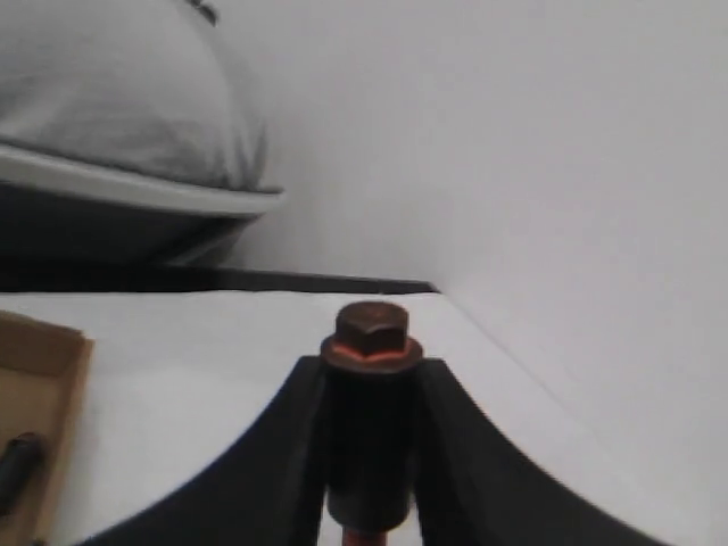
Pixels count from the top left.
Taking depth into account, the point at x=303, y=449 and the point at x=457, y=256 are 586mm apart.
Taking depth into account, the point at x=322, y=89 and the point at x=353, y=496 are 728mm apart.
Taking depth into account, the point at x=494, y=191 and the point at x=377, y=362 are 547mm apart.
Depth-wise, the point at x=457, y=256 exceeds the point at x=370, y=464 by 547mm.
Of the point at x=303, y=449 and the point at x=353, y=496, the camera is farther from the point at x=353, y=496.
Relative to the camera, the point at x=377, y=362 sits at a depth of 107mm.
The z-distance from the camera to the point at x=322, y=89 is 785mm.
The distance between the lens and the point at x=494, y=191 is 628mm.
